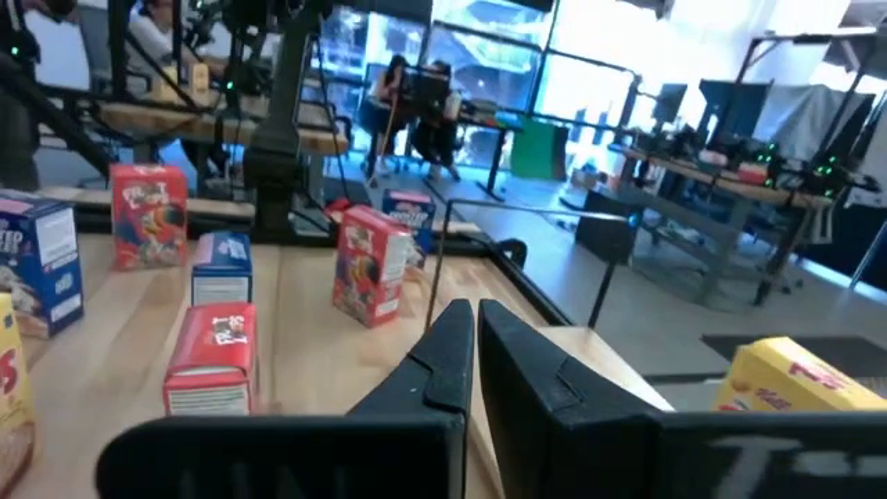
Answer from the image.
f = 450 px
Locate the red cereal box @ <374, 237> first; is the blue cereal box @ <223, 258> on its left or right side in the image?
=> left
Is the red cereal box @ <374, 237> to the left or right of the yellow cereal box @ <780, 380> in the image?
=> left
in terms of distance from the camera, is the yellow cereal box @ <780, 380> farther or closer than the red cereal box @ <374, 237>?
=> closer
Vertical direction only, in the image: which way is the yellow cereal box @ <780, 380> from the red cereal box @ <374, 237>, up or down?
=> down
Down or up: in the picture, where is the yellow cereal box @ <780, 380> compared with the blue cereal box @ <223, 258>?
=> down
